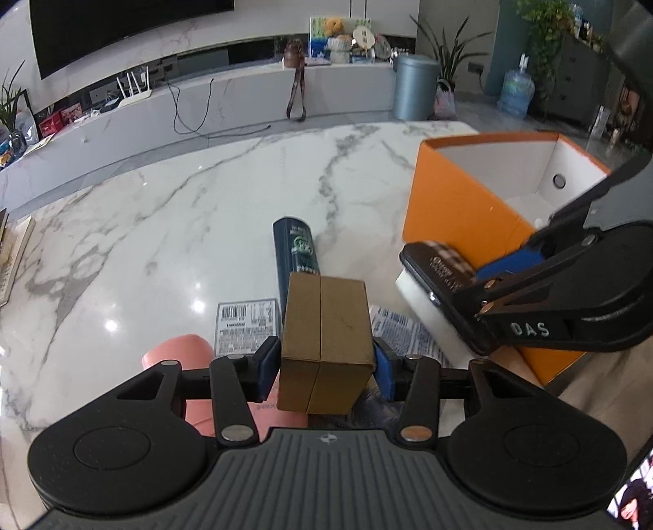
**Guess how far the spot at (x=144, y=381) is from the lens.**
0.08 metres.

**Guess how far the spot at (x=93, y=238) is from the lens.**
0.34 metres.

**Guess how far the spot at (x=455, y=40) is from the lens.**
1.43 metres.

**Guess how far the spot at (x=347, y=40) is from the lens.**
1.41 metres.

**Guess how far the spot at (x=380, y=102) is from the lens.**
1.67 metres.

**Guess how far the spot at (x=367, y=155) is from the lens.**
0.46 metres.

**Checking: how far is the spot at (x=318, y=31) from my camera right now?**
1.41 metres.

